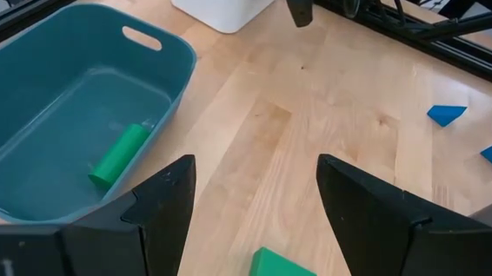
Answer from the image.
**A robot computes the horizontal offset from the blue block @ x=444, y=114 to the green cylinder @ x=116, y=160 in image pixels, with x increasing rightward. Is that offset positive or negative?**
negative

**If a tracker's offset is estimated x minus true x (rightward positive), and it put the estimate on the green cylinder @ x=116, y=160 when the truth was the blue block @ x=444, y=114, is the offset positive or negative?**
negative

**Would a gripper starting at the right edge of the image have less or more risk of hitting the teal bin @ x=48, y=99 than one at the left edge?**
less

**If the green cylinder @ x=116, y=160 and the blue block @ x=444, y=114 were towed in a line straight toward the camera, would the blue block @ x=444, y=114 be in front?**
no

**If you crop this photo a little at a time from the bottom edge, which of the green cylinder @ x=116, y=160 or the blue block @ x=444, y=114 gets cut off first?**
the green cylinder

